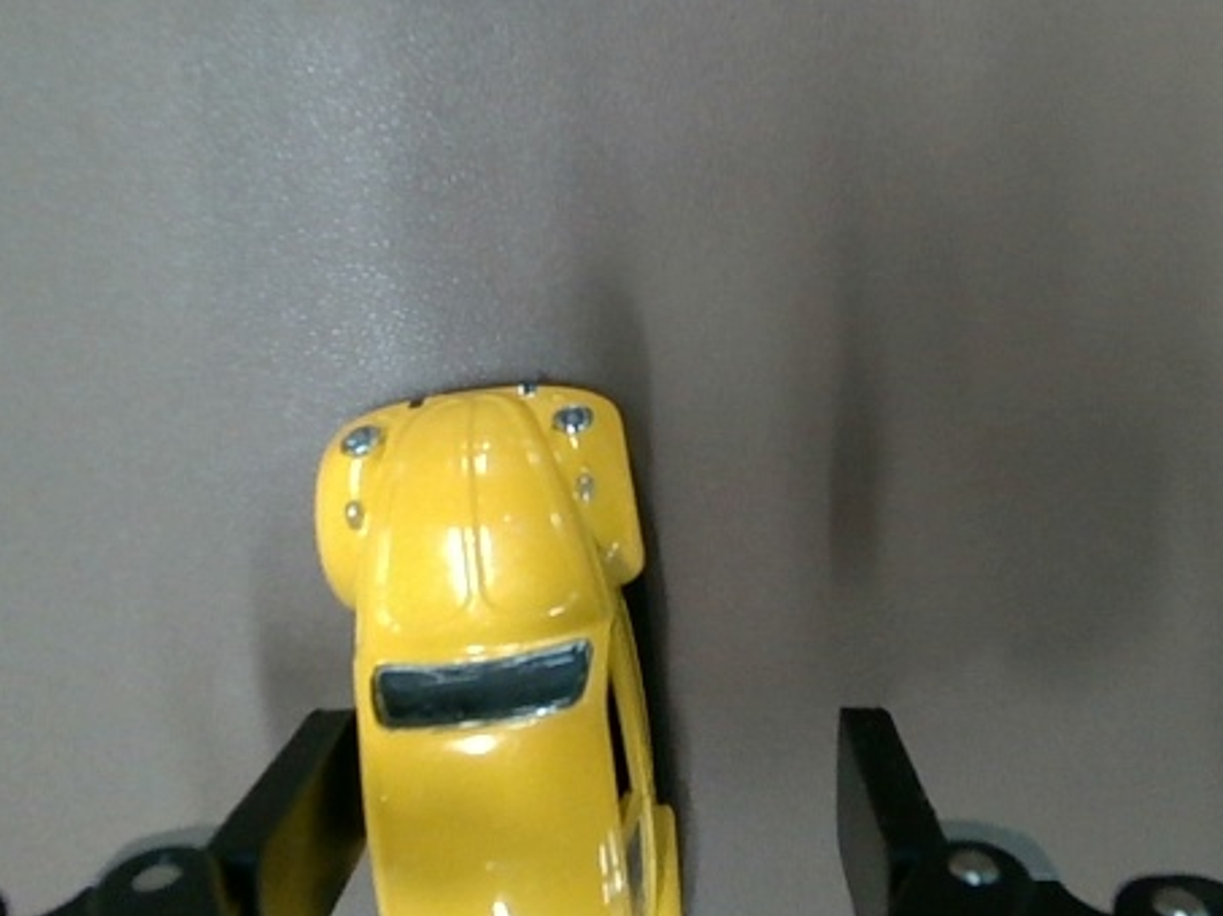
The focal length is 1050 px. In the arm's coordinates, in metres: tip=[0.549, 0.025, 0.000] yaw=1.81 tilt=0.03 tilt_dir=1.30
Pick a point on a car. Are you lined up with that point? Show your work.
Car: pixel (595, 852)
Where the gripper would land: (601, 748)
Gap right in the picture ≈ 0.000 m
Gap up in the picture ≈ -0.002 m
Picture right, in the arm's axes = (cos(yaw), sin(yaw)) = (cos(1.81), sin(1.81)) = (-0.237, 0.972)
Picture up, in the arm's axes = (-sin(yaw), cos(yaw)) = (-0.972, -0.237)
Move = gap right × picture right + gap up × picture up = 0.000 × (-0.237, 0.972) + (-0.002) × (-0.972, -0.237) = (0.002, 0.000) m
Goal = tip + move = (0.549, 0.025) + (0.002, 0.000) = (0.551, 0.025) m
Length of the move = √(0.002² + 0.000²) = 0.002 m
Lined up (within 0.02 m)? 0.002 < 0.02, so yes
